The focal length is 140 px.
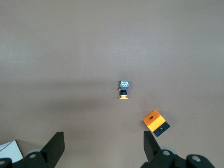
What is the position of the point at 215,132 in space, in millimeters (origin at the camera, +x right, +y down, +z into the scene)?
(487, 229, 635)

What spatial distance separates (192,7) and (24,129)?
2.941 feet

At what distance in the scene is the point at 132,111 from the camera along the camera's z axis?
609 mm

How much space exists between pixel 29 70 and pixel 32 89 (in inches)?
3.15

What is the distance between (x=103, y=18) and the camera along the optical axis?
0.544 meters

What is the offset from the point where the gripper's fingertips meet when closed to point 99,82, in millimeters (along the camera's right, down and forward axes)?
(-48, -67, 421)

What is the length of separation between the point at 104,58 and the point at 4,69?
1.393ft

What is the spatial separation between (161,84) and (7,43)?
66.5 cm

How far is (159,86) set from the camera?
1.952 feet

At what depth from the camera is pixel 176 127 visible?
24.64 inches

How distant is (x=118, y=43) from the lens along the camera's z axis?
562 millimetres

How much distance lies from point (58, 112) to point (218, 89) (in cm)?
72.3

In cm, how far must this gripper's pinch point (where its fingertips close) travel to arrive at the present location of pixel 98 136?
49.6

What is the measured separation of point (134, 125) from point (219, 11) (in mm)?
596

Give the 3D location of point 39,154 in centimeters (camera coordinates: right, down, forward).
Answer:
(-5.8, 5.6, 10.6)

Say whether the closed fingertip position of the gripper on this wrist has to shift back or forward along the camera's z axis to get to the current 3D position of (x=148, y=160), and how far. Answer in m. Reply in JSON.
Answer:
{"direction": "back", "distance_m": 0.028}

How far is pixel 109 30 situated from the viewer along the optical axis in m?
0.552

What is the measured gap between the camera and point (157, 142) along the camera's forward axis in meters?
0.635

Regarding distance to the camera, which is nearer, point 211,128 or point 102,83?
point 102,83

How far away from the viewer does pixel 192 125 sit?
2.058 feet

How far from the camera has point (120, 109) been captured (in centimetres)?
60.6

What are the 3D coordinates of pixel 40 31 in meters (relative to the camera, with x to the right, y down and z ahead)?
(-0.293, -0.215, 0.545)

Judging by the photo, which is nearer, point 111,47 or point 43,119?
point 111,47

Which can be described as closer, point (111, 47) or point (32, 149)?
point (111, 47)

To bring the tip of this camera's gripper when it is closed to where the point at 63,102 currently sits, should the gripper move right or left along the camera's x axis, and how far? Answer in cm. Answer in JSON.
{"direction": "left", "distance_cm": 20.4}
